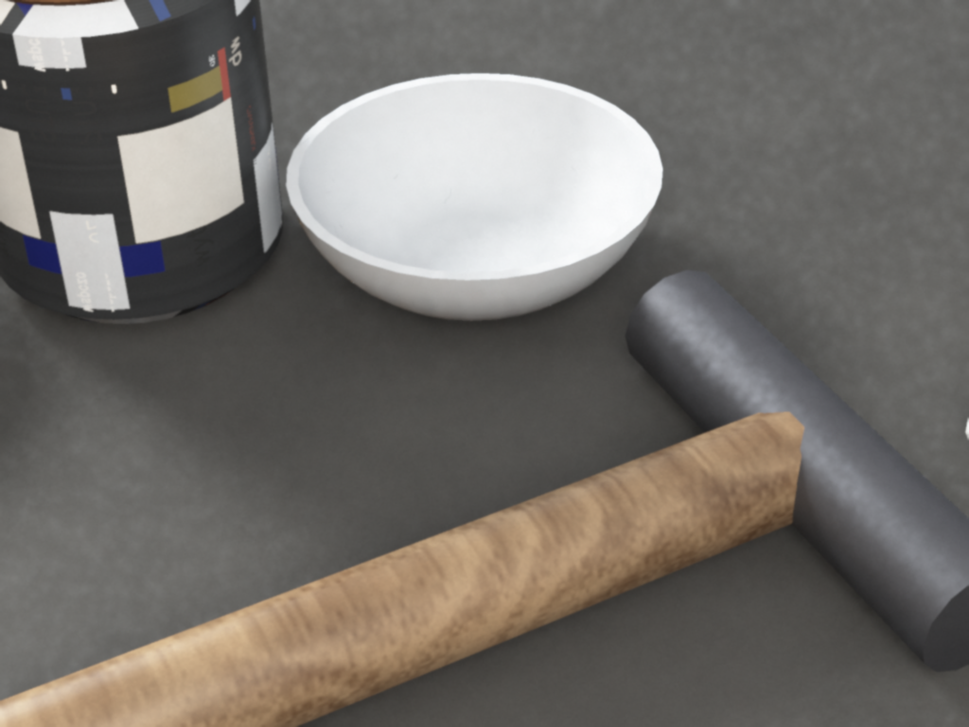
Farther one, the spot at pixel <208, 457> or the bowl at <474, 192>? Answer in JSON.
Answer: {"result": "bowl at <474, 192>"}
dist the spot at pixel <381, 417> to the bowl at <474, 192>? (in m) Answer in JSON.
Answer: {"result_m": 0.089}
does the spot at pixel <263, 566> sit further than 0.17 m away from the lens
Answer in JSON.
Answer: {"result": true}
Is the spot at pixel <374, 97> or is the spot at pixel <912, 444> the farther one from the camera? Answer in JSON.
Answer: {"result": "spot at pixel <374, 97>"}
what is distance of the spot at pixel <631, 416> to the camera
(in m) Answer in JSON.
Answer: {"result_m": 0.412}
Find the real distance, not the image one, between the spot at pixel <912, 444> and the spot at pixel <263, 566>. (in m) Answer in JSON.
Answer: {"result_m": 0.150}
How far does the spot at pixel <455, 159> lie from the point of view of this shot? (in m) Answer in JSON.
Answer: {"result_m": 0.479}
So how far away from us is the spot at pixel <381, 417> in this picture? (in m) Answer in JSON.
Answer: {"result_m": 0.413}
